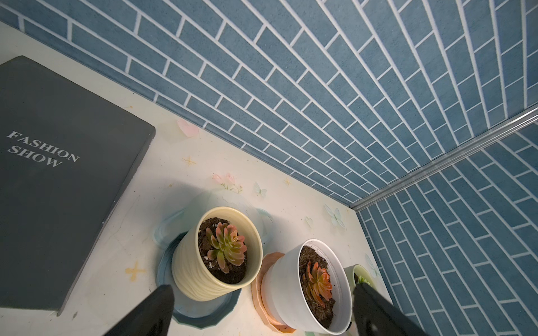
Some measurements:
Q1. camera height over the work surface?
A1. approximately 32.1 centimeters

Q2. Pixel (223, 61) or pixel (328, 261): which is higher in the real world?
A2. pixel (223, 61)

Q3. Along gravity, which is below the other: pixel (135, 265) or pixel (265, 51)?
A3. pixel (135, 265)

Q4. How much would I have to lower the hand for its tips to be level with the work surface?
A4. approximately 24.0 centimeters

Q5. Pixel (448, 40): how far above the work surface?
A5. approximately 48.3 centimeters

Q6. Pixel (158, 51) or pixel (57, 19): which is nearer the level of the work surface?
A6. pixel (57, 19)

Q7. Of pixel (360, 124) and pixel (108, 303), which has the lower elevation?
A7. pixel (108, 303)

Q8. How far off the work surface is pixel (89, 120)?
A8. approximately 3.4 centimeters

